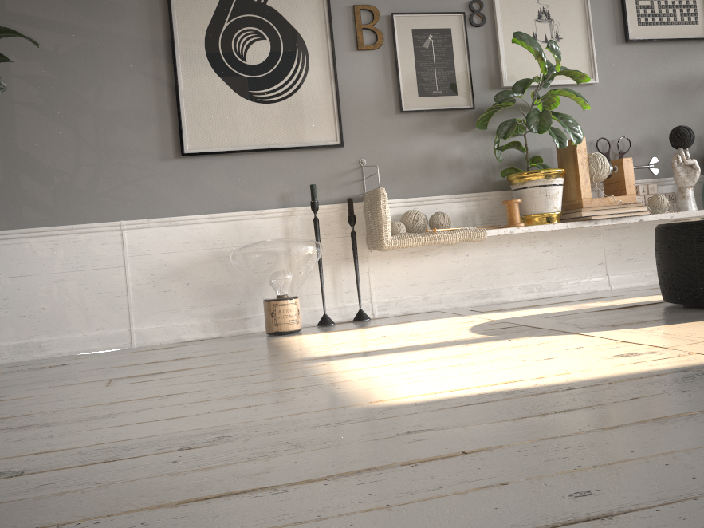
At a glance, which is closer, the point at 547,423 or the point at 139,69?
the point at 547,423

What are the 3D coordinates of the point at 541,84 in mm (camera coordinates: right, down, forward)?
(953, -903, 3498)

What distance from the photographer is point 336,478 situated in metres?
1.09

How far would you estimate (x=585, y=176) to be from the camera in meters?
3.64

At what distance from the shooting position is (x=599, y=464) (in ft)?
3.36

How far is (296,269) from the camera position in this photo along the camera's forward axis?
3.14 m

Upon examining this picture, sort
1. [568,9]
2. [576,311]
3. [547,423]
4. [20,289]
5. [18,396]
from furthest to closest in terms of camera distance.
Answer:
[568,9]
[20,289]
[576,311]
[18,396]
[547,423]

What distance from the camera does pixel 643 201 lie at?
12.8 ft

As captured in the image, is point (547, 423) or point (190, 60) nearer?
point (547, 423)

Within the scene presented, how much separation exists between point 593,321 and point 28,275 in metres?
2.48

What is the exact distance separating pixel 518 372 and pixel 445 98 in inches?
89.2

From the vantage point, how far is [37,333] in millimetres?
3272

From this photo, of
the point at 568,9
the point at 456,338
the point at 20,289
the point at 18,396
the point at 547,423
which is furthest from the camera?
the point at 568,9

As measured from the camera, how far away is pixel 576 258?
3.91 metres

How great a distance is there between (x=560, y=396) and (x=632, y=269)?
2.78 m

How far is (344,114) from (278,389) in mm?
2065

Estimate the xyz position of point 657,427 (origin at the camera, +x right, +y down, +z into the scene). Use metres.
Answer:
(0.51, 0.27, 1.18)

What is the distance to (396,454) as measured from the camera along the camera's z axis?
1167mm

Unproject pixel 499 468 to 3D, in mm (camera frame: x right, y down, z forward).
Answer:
(217, 300, 1052)

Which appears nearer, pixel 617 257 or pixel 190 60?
pixel 190 60

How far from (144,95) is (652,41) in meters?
2.86

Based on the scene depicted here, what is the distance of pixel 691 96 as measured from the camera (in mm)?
4093

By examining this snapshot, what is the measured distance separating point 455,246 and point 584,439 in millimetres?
2623
